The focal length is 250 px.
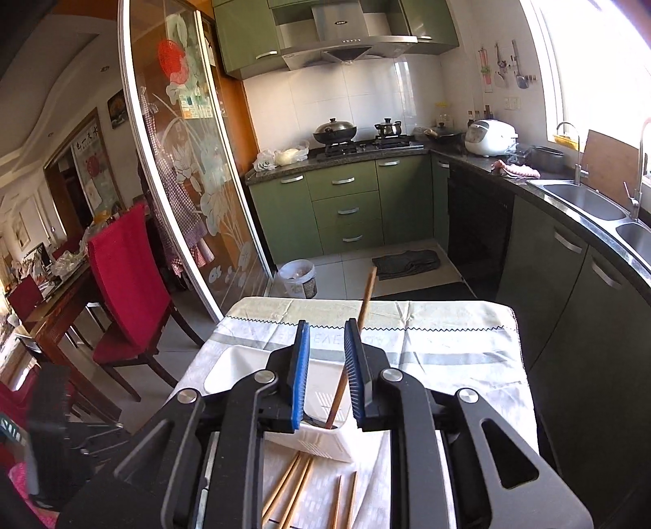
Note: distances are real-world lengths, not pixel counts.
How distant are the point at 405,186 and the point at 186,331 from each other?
1714 millimetres

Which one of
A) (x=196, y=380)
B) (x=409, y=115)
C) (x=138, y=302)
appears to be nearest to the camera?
(x=196, y=380)

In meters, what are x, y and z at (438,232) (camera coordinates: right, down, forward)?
(0.852, -0.264, 1.701)

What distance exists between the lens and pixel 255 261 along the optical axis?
168.9 cm

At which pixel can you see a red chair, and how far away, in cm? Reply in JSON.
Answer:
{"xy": [127, 285], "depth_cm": 84.1}

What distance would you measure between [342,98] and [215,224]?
147.8cm

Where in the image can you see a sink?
(582, 203)

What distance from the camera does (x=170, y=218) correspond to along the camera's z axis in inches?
30.90

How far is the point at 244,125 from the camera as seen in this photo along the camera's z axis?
1702 mm

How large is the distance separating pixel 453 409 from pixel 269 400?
0.058 m

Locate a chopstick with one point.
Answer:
[364, 301]

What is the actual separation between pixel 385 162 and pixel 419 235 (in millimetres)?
636

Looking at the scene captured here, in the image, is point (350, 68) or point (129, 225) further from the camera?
point (350, 68)

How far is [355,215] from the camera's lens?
1.734 metres

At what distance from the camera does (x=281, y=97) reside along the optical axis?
171.7 centimetres

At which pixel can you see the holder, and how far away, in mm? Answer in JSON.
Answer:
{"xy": [326, 444], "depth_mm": 183}

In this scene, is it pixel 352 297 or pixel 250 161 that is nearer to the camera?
pixel 352 297

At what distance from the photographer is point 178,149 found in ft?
2.845

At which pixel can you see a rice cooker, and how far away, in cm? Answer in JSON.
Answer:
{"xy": [490, 138], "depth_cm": 98.8}

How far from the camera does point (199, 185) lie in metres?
1.043

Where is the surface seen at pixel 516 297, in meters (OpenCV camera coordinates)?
(0.814, 0.122, 0.824)

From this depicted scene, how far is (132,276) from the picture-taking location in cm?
89.1
